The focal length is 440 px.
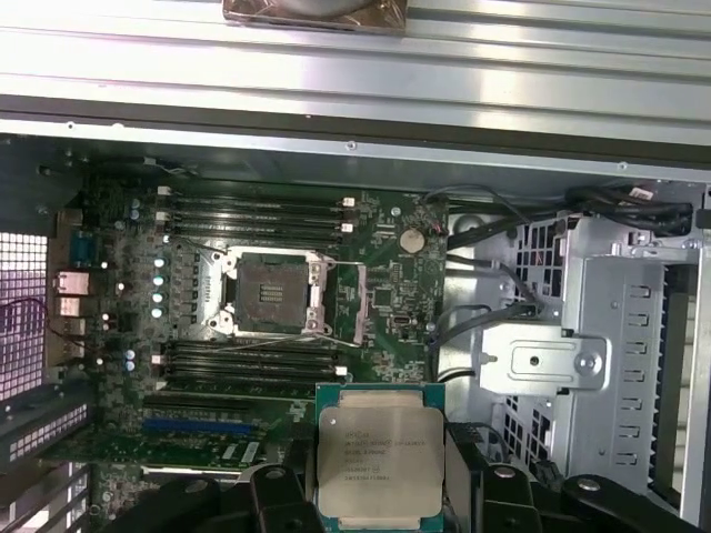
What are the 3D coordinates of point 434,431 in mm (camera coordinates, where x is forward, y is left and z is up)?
(145, -26, -53)

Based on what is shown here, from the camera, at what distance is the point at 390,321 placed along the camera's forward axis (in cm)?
37.3

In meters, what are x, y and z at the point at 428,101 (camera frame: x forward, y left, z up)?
(0.388, -0.065, 0.151)

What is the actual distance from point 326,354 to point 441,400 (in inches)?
8.86

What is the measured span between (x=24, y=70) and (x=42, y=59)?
1.8cm

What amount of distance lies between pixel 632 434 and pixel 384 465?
0.793 feet

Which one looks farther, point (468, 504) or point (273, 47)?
point (273, 47)

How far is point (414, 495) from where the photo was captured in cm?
14.5

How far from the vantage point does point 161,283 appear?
1.181 ft

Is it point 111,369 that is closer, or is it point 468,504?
point 468,504

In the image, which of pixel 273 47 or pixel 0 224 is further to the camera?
pixel 273 47

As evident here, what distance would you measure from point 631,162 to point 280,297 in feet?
0.855

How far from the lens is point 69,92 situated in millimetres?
376

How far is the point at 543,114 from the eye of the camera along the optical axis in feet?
1.285

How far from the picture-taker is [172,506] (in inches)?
3.65

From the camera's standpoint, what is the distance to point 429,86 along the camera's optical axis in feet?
1.272

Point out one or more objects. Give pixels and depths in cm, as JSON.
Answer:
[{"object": "motherboard", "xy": [383, 293], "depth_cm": 37.3}, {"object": "cpu", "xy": [377, 445], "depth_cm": 14.4}]

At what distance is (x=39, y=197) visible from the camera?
11.32 inches
